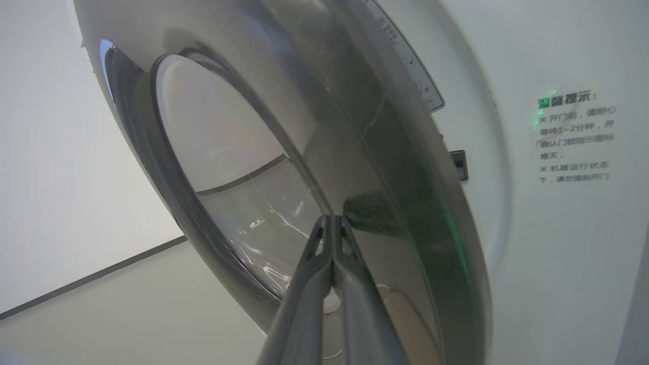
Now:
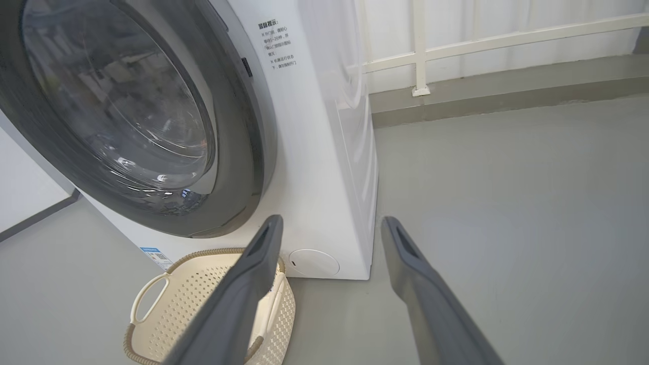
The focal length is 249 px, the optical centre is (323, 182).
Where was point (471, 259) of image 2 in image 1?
out of view
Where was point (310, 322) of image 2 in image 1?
out of view
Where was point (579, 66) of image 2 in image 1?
out of view
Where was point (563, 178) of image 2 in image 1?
out of view
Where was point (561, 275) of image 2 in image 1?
out of view
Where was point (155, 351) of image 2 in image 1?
out of view
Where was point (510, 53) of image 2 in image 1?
out of view
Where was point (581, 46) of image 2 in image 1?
out of view
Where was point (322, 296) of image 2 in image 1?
out of view
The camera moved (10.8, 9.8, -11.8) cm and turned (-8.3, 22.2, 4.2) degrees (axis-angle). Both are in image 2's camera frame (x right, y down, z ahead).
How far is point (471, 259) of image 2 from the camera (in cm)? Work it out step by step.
Same point in image 1: out of view, so can't triangulate
Estimated depth ≈ 47.2 cm
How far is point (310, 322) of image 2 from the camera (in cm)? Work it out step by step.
Same point in image 1: out of view, so can't triangulate
Estimated depth ≈ 46.0 cm
